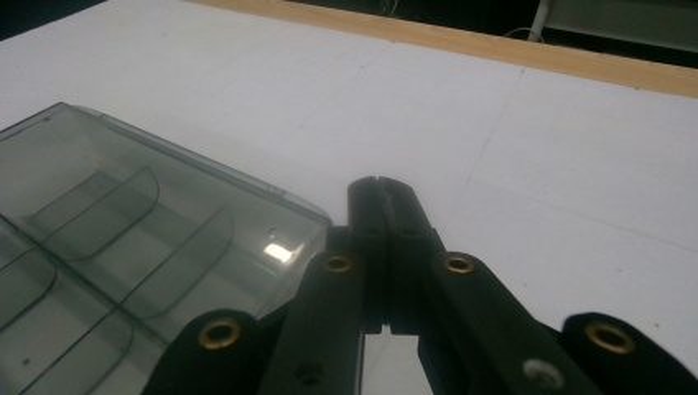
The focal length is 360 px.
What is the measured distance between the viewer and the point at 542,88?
0.273m

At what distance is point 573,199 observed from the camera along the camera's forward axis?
195 mm

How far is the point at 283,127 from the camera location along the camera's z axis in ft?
0.830

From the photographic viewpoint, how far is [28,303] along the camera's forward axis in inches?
6.47

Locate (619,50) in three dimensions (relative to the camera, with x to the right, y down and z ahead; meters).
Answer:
(1.007, -0.549, 1.310)

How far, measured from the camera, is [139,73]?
12.65 inches

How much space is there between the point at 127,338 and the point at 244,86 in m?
0.211

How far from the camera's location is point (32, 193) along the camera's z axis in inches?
8.68

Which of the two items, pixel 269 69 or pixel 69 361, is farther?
pixel 269 69

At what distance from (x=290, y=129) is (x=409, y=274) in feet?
0.631

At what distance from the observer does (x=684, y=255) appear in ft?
0.552

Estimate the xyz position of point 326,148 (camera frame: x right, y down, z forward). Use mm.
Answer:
(-14, -32, 234)

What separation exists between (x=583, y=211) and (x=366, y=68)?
19.9 centimetres

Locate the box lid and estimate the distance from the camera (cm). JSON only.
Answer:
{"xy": [140, 247], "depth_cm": 18.6}

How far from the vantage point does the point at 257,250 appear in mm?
181

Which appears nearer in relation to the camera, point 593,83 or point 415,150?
point 415,150

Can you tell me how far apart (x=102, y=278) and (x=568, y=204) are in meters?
0.243

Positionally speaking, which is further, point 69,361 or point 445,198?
point 445,198
